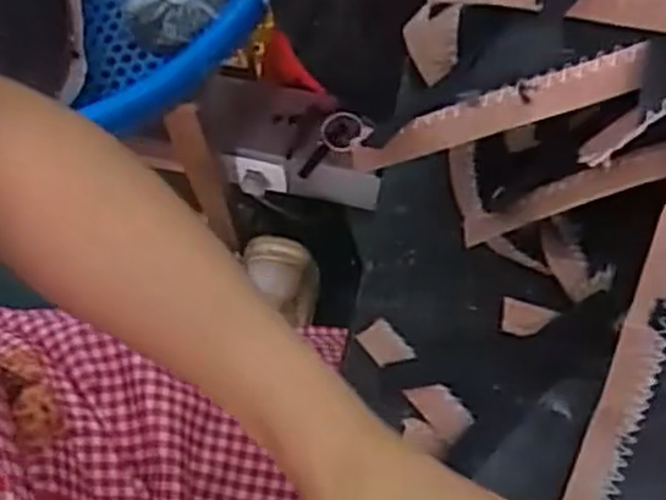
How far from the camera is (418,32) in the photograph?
441 millimetres

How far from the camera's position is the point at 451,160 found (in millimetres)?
392

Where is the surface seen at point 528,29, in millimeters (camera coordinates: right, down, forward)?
(79, -88, 331)

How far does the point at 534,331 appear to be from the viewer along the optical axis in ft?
1.186

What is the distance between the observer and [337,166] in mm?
985

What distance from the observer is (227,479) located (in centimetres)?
46.5

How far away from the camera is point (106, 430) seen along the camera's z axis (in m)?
0.451

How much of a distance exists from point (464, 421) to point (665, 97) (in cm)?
15.8

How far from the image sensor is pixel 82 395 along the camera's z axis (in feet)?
1.490

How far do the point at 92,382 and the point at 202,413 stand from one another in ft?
0.217

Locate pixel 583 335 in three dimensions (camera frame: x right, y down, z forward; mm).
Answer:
(109, 38, 347)

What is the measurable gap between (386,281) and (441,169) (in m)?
0.062

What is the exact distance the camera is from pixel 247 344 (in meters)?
0.269

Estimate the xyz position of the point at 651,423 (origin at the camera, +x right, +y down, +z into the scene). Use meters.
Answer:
(0.127, 0.070, 0.315)

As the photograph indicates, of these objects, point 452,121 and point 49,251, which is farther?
point 452,121

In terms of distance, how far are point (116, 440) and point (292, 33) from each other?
15.45 inches

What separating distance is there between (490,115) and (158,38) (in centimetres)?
54.2

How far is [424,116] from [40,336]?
27.1cm

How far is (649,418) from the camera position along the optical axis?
315 millimetres
